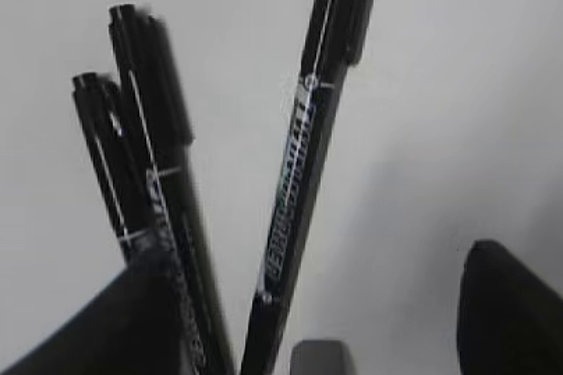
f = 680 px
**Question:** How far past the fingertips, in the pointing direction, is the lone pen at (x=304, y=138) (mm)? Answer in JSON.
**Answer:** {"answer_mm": 70}

